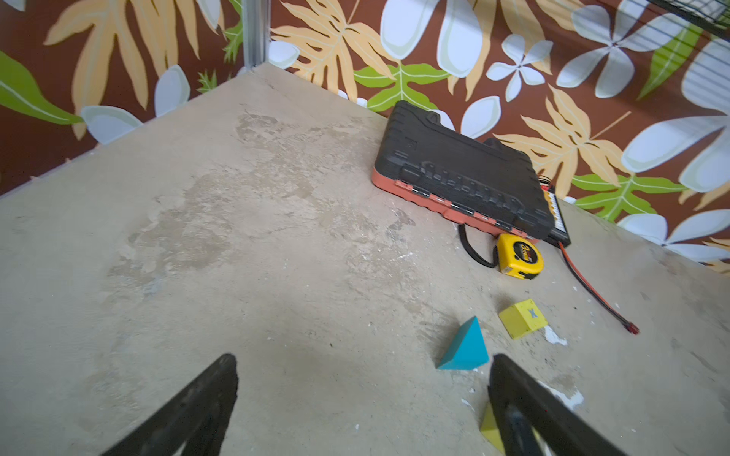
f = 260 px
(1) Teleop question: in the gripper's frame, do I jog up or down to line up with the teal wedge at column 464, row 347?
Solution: down
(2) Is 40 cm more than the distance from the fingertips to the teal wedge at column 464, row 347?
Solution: yes
